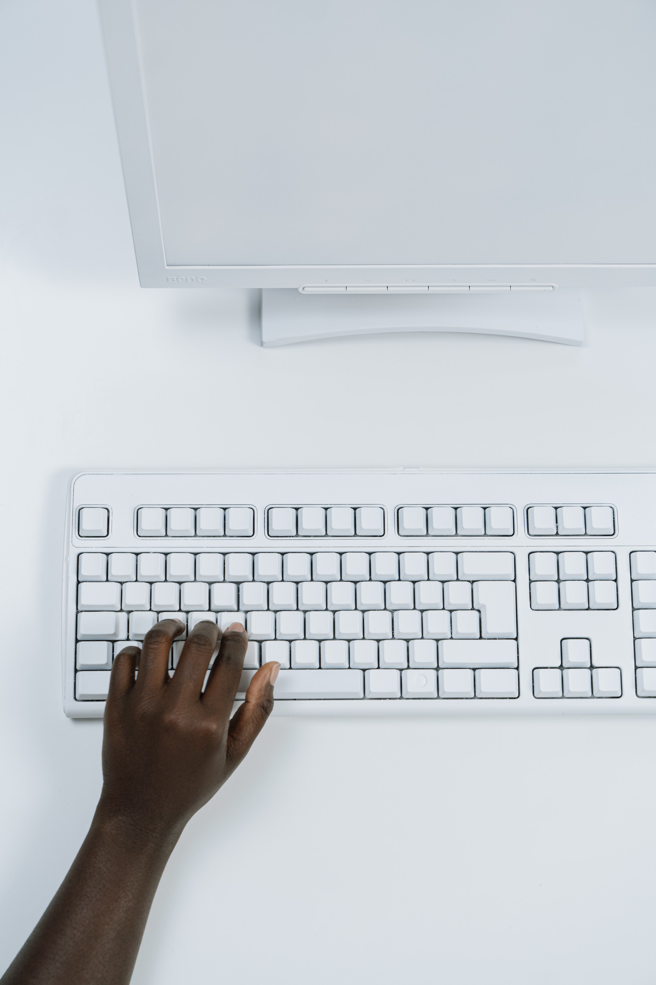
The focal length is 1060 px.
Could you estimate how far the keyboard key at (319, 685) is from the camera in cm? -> around 68.3 cm
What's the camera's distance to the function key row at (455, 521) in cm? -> around 70.2 cm
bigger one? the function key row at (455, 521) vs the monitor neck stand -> the monitor neck stand
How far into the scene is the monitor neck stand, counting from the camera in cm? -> around 74.3 cm
